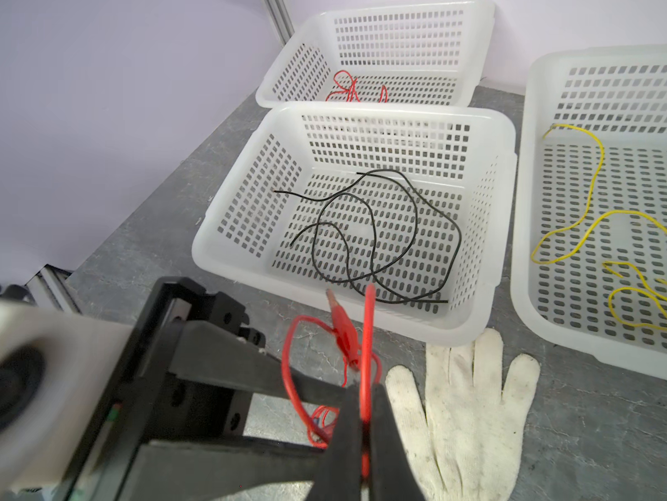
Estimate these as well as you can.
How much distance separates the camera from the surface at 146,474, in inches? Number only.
4.1
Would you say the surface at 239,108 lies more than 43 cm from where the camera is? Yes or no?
yes
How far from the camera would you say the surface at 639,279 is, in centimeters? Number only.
27.7
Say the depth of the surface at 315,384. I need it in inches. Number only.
4.9
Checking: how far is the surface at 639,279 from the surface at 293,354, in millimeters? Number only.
413
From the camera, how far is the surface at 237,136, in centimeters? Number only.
62.6
